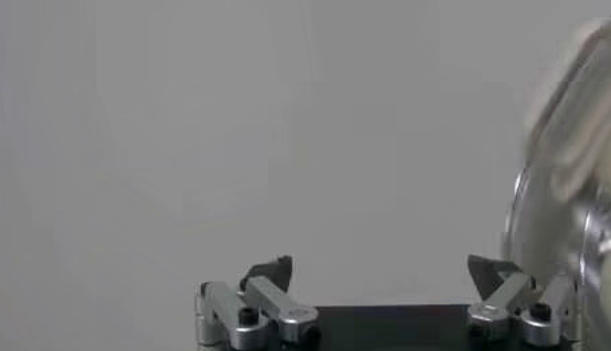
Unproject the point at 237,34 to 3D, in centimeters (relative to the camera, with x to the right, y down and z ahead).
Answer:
(-8.6, -18.3, 57.7)

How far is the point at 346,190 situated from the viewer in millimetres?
590

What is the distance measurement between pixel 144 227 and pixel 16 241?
0.204 meters

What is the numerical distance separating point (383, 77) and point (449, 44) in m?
0.091

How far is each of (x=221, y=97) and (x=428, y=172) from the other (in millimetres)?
290

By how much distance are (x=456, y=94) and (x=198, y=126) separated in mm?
343

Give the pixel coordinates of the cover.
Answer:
(554, 219)

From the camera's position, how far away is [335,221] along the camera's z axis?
60.0 cm

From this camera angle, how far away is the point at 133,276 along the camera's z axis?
67.4 cm

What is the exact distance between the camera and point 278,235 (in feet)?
2.010

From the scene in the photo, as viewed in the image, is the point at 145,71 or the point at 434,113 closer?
the point at 434,113

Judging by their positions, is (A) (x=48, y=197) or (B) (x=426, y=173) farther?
(A) (x=48, y=197)

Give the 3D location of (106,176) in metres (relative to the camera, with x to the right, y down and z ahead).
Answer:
(-0.275, 0.000, 0.650)

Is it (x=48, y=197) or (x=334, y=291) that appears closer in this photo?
(x=334, y=291)

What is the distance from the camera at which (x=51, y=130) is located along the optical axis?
25.77 inches

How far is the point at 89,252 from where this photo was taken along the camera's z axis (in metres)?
0.678

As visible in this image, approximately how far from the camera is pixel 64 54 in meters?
0.630

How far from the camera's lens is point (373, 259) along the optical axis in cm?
59.2
